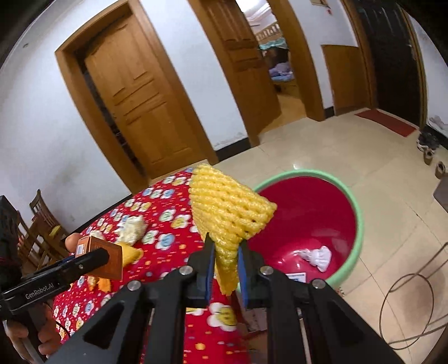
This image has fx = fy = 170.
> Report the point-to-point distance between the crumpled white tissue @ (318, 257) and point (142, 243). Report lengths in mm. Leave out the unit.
408
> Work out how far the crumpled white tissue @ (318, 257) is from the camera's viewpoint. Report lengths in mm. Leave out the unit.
363
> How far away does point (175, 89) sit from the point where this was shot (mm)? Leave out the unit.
1196
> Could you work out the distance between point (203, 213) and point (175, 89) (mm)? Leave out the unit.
1441
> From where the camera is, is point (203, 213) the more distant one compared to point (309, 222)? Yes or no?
no
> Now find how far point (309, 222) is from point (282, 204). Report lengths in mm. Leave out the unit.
88
